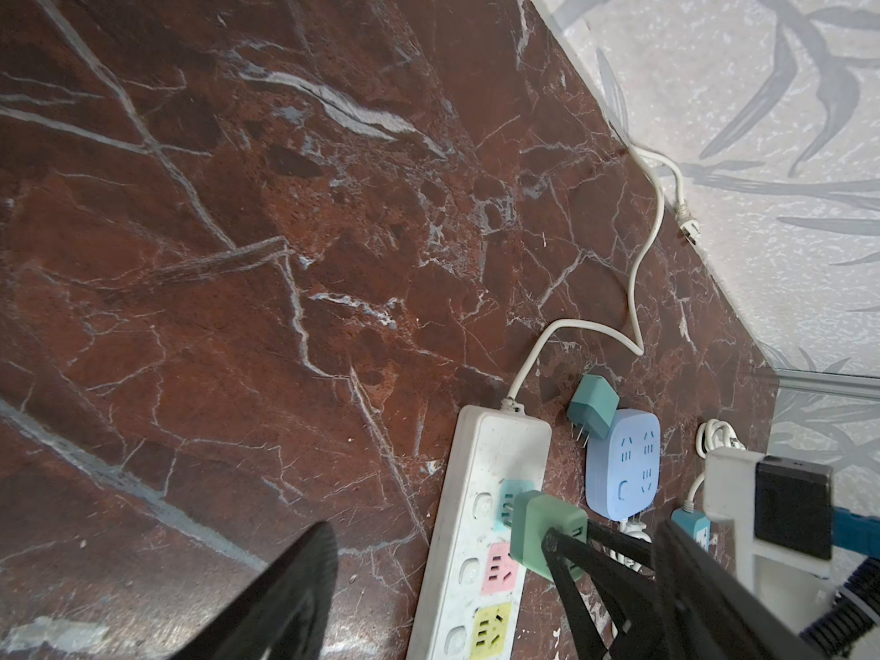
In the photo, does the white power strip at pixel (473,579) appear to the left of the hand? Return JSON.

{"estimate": true}

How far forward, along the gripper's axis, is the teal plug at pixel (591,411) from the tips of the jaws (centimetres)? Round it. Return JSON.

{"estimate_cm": 22}

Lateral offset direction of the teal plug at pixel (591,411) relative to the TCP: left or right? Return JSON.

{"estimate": "right"}

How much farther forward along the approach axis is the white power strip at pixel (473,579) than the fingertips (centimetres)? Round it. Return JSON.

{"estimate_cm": 10}

